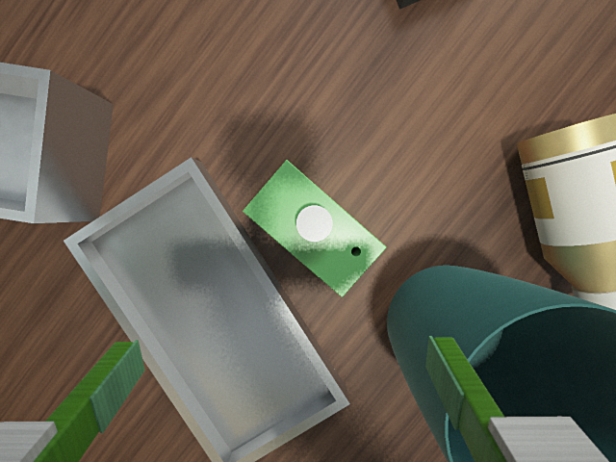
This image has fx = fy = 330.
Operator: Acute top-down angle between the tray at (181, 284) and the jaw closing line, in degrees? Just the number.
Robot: 59
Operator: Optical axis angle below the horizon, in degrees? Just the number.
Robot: 87
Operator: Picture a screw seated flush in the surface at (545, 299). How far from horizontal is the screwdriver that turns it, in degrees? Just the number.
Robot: 0
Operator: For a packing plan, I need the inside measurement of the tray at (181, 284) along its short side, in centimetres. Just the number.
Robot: 9.2
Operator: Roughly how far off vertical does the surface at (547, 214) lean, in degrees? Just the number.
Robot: 10
